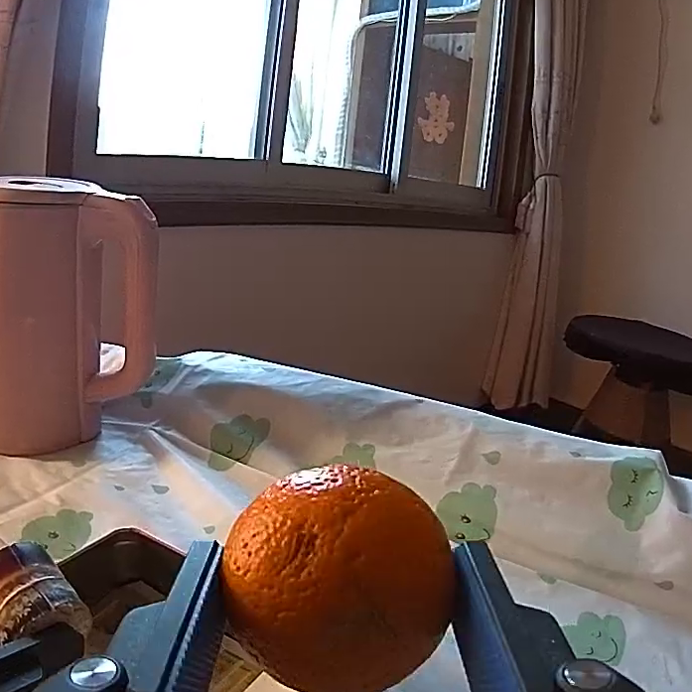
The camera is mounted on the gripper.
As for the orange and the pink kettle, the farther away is the pink kettle.
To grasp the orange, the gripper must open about 4.1 cm.
